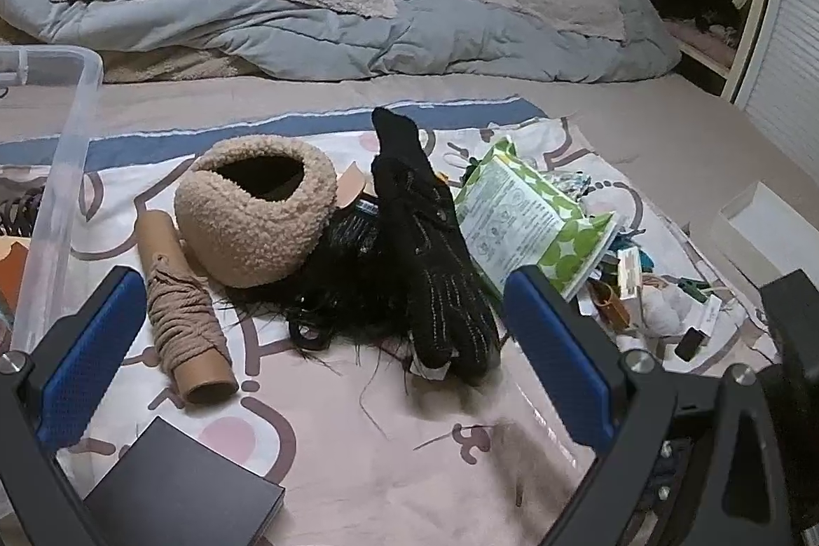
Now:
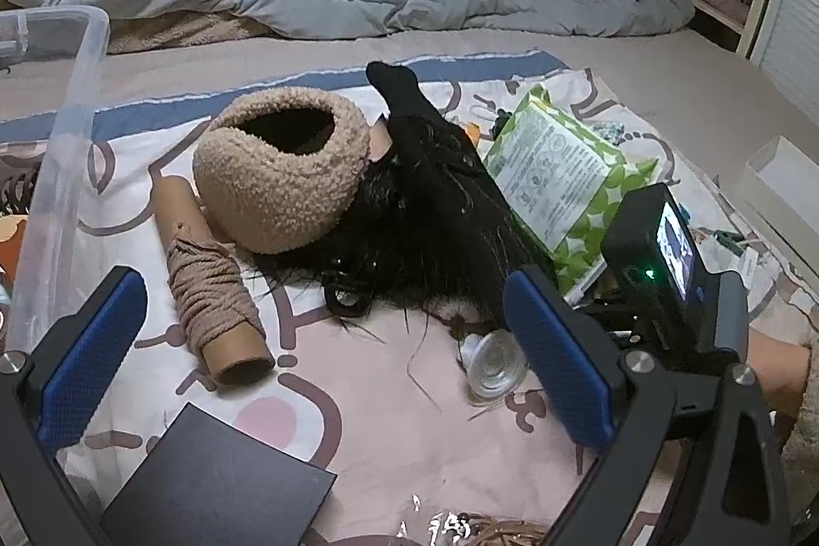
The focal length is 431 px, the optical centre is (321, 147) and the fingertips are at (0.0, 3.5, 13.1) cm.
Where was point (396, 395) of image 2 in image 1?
[348, 423]
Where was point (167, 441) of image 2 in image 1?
[137, 450]
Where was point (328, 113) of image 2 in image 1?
[298, 163]
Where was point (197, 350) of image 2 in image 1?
[169, 371]
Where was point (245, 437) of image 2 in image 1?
[208, 451]
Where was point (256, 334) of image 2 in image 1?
[223, 360]
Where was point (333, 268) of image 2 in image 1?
[297, 305]
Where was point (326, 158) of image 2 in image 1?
[293, 205]
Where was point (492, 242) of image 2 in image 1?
[451, 287]
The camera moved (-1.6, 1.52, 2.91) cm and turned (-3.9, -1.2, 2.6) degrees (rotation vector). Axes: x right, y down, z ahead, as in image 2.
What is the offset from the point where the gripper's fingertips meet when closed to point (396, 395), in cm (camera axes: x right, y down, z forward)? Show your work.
Match in image 1: (348, 423)
Lens distortion: too large to triangulate
Estimated depth ≈ 25.4 cm
Right of the camera ≈ 5.1 cm
Down from the camera ≈ 16.9 cm
From the fingertips = (right, down, depth) - fingertips = (5.1, 16.9, 25.4) - (0.0, 3.5, 13.1) = (5.1, 13.4, 12.3) cm
Is that point where the fingertips would close? no
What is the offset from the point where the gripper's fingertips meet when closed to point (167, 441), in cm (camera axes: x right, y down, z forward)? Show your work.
Match in image 1: (137, 450)
Lens distortion: too large to triangulate
Estimated depth ≈ 18.4 cm
Right of the camera ≈ -8.4 cm
Down from the camera ≈ 16.1 cm
From the fingertips = (right, down, depth) - fingertips = (-8.4, 16.1, 18.4) - (0.0, 3.5, 13.1) = (-8.4, 12.6, 5.3) cm
Is that point where the fingertips would close? no
